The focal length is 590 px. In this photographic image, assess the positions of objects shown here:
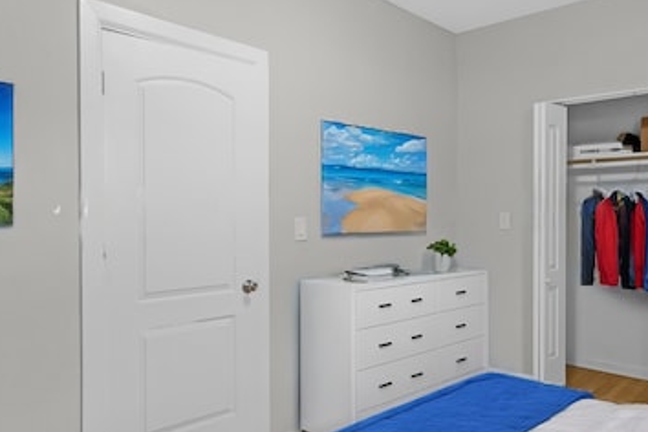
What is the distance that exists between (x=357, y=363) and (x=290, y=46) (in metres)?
1.69

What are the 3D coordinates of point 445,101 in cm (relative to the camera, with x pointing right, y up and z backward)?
(89, 84, -434)

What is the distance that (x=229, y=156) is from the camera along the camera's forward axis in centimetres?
286

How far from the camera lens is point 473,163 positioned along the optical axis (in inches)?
172

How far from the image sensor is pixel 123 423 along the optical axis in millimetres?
2432

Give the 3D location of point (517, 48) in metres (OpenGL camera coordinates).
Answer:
(1.35, 1.17, -4.14)

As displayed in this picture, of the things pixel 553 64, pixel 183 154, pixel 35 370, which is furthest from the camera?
pixel 553 64

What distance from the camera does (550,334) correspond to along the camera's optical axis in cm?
395

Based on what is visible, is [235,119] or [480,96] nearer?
[235,119]

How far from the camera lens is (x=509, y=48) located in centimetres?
418

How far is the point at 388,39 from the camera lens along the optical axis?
383cm

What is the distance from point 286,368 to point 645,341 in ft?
9.35

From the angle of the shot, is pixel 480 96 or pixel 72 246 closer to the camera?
pixel 72 246

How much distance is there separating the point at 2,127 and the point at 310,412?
203cm

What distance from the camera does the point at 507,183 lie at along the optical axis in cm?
417

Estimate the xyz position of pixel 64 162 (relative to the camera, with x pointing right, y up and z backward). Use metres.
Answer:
(-0.98, 0.21, -2.24)

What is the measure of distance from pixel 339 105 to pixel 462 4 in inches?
46.8

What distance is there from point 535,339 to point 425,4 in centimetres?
232

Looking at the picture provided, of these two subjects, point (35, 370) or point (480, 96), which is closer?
point (35, 370)

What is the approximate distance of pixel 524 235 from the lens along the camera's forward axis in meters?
4.10

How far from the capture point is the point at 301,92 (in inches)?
127

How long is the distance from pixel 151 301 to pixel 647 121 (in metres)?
3.42

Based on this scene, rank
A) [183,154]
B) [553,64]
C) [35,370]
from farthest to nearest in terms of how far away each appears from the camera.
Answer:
[553,64] → [183,154] → [35,370]
